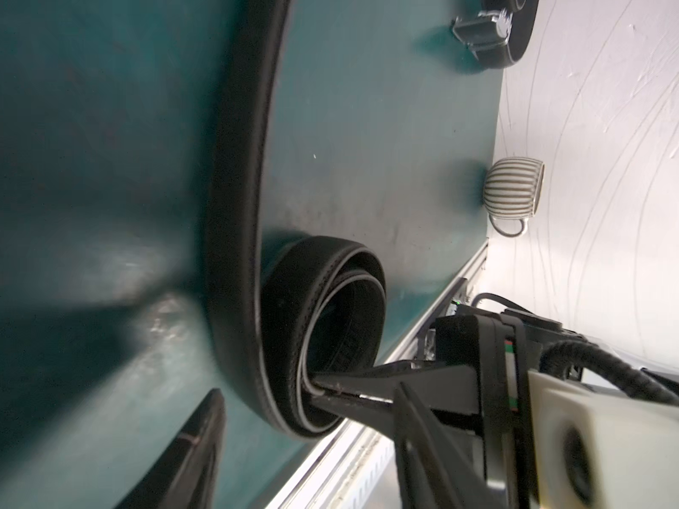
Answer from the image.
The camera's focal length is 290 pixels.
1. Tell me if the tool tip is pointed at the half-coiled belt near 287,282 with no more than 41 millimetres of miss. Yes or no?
Yes.
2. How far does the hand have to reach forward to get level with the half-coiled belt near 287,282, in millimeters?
Projected onto the approach axis, the distance from the fingertips to the half-coiled belt near 287,282 comes to 48 millimetres.
